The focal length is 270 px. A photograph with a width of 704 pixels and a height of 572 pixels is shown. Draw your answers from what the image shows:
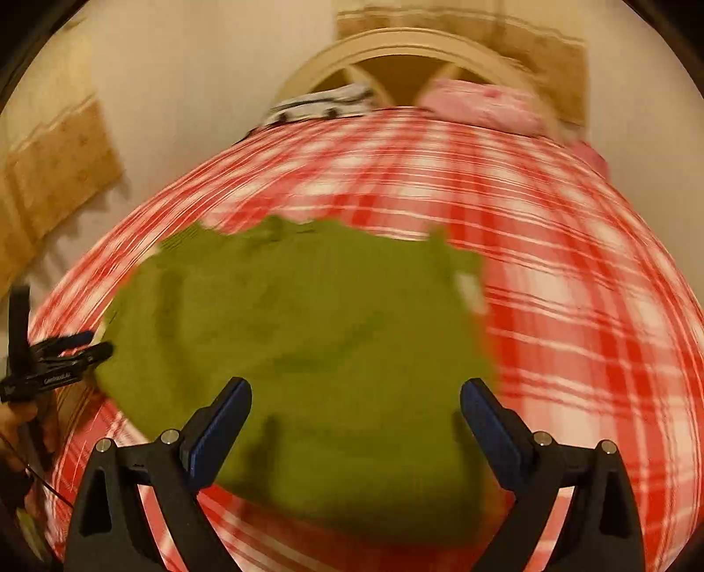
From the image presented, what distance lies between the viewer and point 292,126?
107.0cm

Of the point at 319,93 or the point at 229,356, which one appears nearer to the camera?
the point at 229,356

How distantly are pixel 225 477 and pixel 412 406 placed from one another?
12.3 centimetres

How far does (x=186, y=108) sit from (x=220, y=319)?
6.779 feet

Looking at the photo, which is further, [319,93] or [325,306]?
[319,93]

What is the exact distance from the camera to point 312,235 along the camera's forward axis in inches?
12.06

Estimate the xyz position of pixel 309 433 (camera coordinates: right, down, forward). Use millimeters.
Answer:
(-26, 75, 143)

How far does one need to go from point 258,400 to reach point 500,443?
0.464ft

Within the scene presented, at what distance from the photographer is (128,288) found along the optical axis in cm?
24.6

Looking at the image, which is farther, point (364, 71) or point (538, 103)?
point (364, 71)

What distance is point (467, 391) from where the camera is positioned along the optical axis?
111 mm

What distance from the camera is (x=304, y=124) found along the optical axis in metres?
1.056

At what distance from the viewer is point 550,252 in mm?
263

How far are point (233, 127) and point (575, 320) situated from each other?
89.57 inches

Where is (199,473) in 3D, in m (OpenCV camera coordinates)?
(-0.048, 0.053, 0.062)

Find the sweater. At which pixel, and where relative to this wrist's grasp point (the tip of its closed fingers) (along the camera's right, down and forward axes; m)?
[307,343], offset (-0.034, -0.008, 0.060)

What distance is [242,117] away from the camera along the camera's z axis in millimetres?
1543

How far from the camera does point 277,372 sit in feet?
0.569
